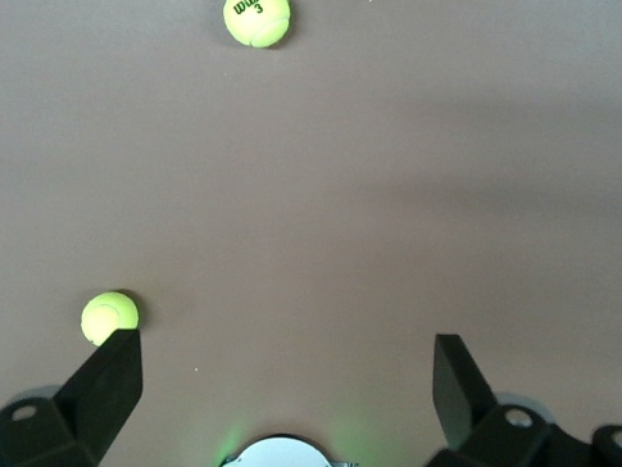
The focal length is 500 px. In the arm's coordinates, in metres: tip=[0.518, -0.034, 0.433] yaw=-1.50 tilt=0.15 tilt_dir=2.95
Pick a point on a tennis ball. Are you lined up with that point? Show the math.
Tennis ball: pixel (257, 7)
Going straight down, the gripper lands at: (324, 142)
Error right in the image ≈ -0.063 m
Error up in the image ≈ 0.149 m
Image right, in the arm's axes = (cos(yaw), sin(yaw)) = (cos(-1.50), sin(-1.50)) = (0.071, -0.997)
Image up, in the arm's axes = (-sin(yaw), cos(yaw)) = (0.997, 0.071)
Move = error right × image right + error up × image up = -0.063 × (0.071, -0.997) + 0.149 × (0.997, 0.071) = (0.144, 0.073) m
Goal = tip + move = (0.518, -0.034) + (0.144, 0.073) = (0.662, 0.039) m
Length of the move = √(0.144² + 0.073²) = 0.161 m
Lined up (within 0.02 m)? 0.161 ≥ 0.02, so no
